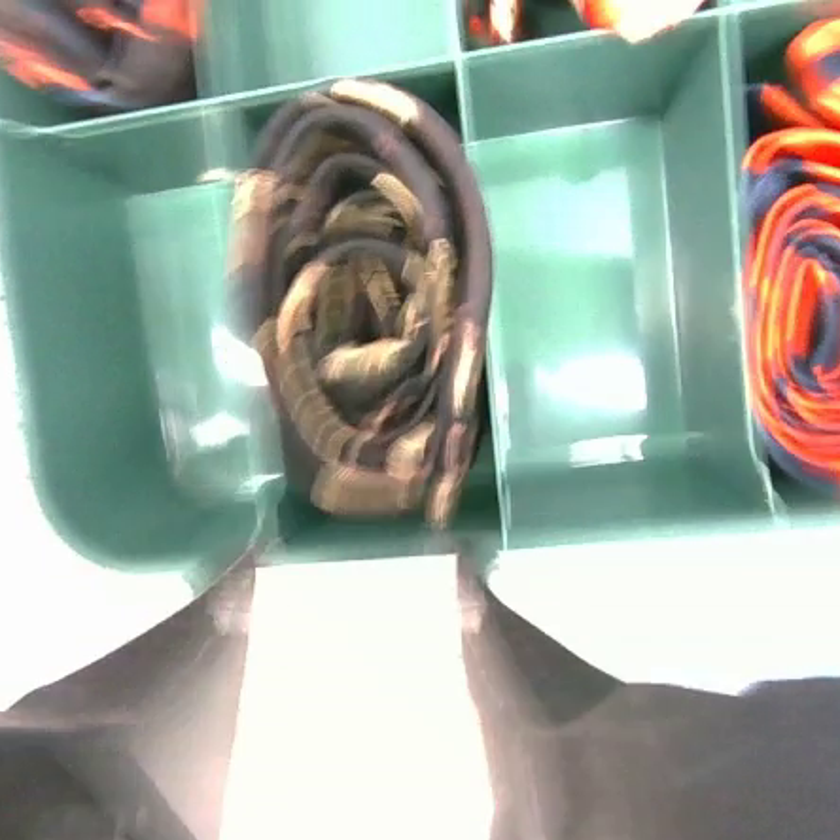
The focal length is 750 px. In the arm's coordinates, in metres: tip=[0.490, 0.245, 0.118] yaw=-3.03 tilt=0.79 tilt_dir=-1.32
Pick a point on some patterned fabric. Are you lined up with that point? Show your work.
Patterned fabric: at (371, 209)
Spot straight below the gripper: (411, 487)
Offset right in the picture ~ -0.004 m
Offset up in the picture ~ 0.081 m
Picture right, in the arm's axes = (cos(yaw), sin(yaw)) = (cos(-3.03), sin(-3.03)) = (-0.994, -0.111)
Picture up, in the arm's axes = (-sin(yaw), cos(yaw)) = (0.111, -0.994)
Move = offset right * picture right + offset up * picture up = -0.004 * (-0.994, -0.111) + 0.081 * (0.111, -0.994) = (0.013, -0.080) m
Target = tip + move = (0.490, 0.245) + (0.013, -0.080) = (0.503, 0.165) m
Distance to move = sqrt(0.013**2 + (-0.080)**2) = 0.081 m
Lined up (within 0.02 m)? 0.081 >= 0.02, so no
